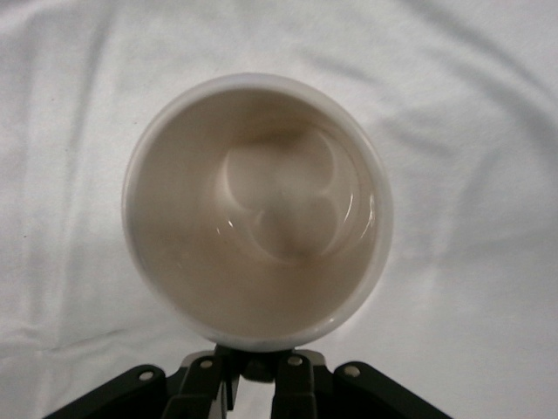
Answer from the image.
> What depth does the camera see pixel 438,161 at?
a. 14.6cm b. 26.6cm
b
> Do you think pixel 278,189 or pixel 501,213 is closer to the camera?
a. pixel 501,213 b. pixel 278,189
b
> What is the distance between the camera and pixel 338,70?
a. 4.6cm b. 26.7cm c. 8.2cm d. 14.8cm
b
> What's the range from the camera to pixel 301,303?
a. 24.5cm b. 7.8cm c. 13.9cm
c
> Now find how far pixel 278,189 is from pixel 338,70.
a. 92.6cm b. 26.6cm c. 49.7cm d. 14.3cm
d
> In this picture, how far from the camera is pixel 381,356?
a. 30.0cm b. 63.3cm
a
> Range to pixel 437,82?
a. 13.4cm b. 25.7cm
b
